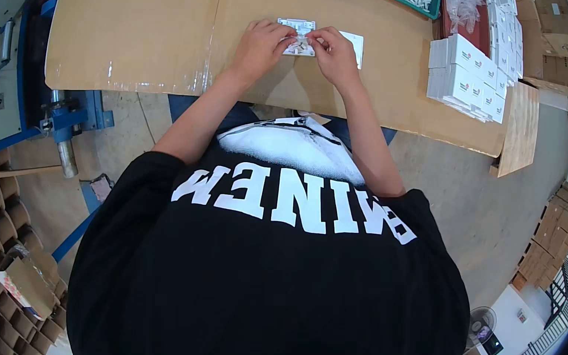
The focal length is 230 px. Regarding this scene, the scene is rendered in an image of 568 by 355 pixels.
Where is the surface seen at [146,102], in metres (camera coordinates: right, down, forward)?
(-0.784, -0.411, 1.077)

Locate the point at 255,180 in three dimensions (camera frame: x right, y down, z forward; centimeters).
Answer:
(-3.2, 0.3, 25.6)

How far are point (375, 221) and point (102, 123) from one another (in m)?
1.50

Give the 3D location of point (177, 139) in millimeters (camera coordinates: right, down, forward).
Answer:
(-176, -59, 343)

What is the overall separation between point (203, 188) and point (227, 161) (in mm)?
74

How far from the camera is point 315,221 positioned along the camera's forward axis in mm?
238

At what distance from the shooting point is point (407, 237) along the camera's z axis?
268 mm

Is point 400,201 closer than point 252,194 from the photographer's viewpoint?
No

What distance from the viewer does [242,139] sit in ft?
1.09

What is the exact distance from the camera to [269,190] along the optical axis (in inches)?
9.78

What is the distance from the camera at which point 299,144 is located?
0.33m

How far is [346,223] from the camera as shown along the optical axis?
235mm

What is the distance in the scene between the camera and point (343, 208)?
0.25 meters

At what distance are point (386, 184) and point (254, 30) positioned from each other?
378mm

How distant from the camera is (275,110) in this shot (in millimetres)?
1207

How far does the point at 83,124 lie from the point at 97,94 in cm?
21.9

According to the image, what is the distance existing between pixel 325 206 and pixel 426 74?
55.2 cm

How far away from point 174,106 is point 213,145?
0.797 feet

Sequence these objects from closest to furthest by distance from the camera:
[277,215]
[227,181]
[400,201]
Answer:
[277,215] → [227,181] → [400,201]

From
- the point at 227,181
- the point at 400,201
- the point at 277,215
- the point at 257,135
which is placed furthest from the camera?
the point at 400,201

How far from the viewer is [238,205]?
21.8cm

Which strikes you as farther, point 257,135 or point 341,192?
point 257,135
